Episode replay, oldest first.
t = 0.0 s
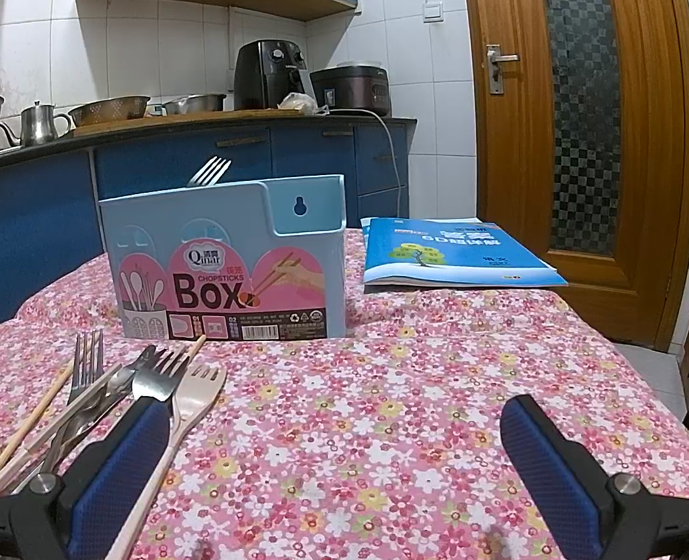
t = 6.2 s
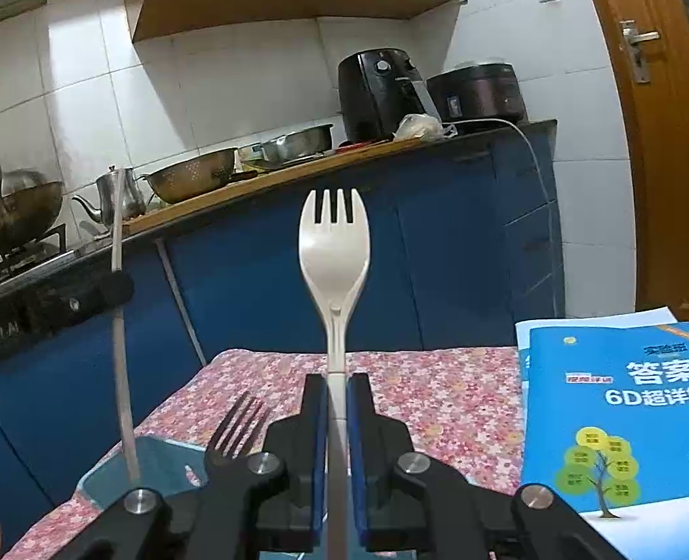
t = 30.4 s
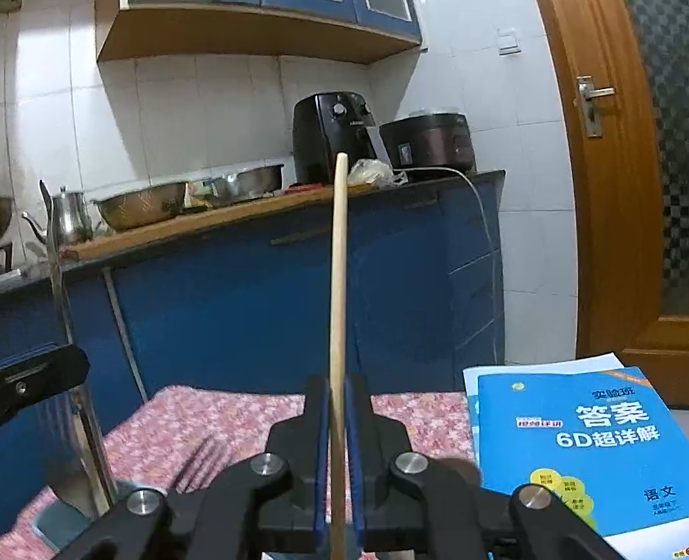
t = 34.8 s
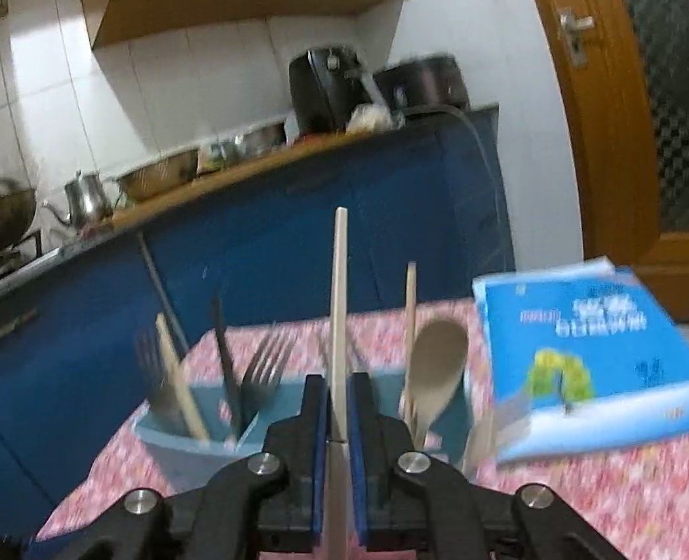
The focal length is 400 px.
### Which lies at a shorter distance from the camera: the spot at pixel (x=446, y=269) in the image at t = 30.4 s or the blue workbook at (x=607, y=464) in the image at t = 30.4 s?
blue workbook at (x=607, y=464) in the image at t = 30.4 s

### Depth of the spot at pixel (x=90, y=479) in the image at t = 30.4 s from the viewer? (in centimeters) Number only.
16.8

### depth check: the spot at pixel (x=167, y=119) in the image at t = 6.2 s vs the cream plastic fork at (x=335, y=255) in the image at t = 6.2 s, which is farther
spot at pixel (x=167, y=119) in the image at t = 6.2 s

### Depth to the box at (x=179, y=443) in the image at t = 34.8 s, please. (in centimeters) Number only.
18.6

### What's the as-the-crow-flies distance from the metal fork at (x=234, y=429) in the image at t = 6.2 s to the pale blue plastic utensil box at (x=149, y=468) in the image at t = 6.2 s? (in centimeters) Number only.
7.7

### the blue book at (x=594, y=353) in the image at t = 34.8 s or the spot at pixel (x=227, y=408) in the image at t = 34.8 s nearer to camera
spot at pixel (x=227, y=408) in the image at t = 34.8 s

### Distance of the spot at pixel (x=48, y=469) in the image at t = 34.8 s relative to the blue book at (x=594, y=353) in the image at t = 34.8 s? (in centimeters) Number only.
78.3

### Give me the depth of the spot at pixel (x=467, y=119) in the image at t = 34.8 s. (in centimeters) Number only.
113.6

